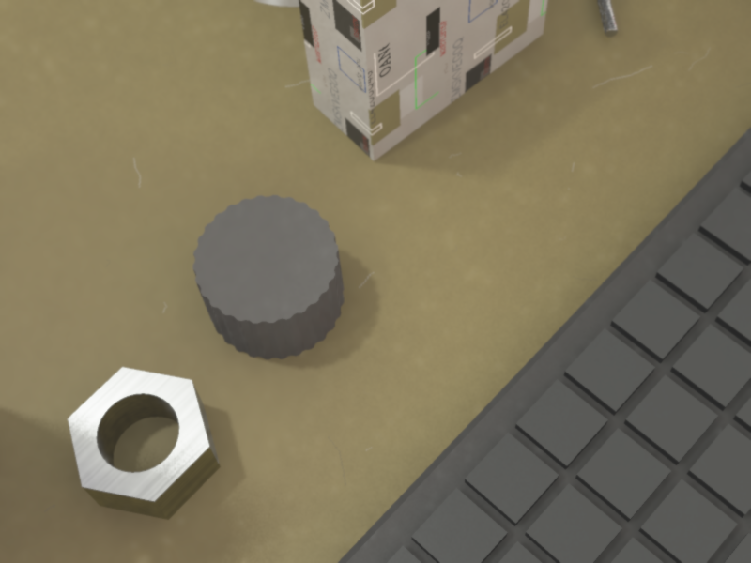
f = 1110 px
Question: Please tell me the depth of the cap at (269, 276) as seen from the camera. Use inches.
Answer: 11.3 inches.

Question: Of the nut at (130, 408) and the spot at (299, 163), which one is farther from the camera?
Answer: The spot at (299, 163).

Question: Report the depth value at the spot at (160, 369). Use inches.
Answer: 11.9 inches.

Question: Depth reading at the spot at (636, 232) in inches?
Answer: 12.5 inches.

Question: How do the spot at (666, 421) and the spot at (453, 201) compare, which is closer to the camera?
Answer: The spot at (666, 421).

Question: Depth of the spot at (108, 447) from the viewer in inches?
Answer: 11.3 inches.

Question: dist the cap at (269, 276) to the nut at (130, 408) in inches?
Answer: 2.0 inches.

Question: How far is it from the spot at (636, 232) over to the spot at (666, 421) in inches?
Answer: 2.6 inches.

